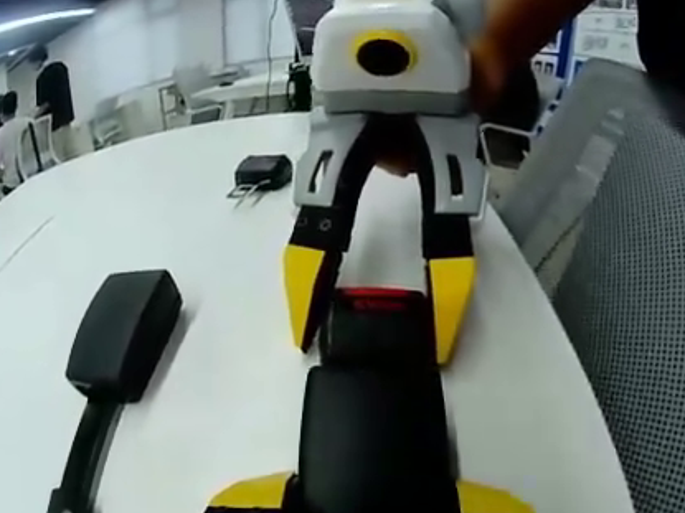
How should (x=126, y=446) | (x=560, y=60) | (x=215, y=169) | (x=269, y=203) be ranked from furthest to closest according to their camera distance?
(x=560, y=60) > (x=215, y=169) > (x=269, y=203) > (x=126, y=446)

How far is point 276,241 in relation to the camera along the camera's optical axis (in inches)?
10.04

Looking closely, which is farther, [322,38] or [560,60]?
[560,60]

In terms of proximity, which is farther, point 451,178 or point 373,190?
point 373,190

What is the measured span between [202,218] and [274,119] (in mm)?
431

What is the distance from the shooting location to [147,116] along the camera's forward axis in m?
3.734

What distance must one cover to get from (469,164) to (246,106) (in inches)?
102.54

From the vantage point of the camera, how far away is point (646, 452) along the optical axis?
4.09 inches

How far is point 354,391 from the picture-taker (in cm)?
10.8

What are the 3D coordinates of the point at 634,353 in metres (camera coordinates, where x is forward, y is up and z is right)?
(0.138, -0.047, 0.163)

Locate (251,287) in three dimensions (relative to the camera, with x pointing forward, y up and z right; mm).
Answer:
(211, -18, -57)

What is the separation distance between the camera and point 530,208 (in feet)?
0.914

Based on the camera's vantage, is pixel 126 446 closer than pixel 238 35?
Yes

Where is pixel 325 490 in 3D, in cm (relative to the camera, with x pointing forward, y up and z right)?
(8.4, -6.7, -0.6)

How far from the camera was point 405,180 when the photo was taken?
13.89 inches

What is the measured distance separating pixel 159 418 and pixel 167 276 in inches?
3.09

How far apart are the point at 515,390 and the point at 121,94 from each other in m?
5.102

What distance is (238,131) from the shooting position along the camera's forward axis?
0.586 m

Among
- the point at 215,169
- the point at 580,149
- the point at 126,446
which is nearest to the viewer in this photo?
the point at 126,446

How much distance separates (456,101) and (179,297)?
18.5 centimetres

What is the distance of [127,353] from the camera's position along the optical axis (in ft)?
0.454

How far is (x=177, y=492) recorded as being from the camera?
0.105 metres

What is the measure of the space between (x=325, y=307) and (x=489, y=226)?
176 mm
